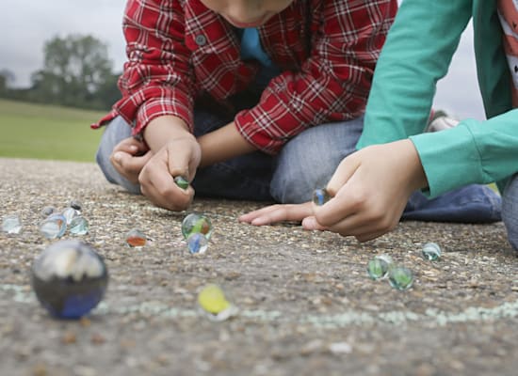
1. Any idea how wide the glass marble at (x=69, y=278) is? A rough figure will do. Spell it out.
thirty-seven millimetres
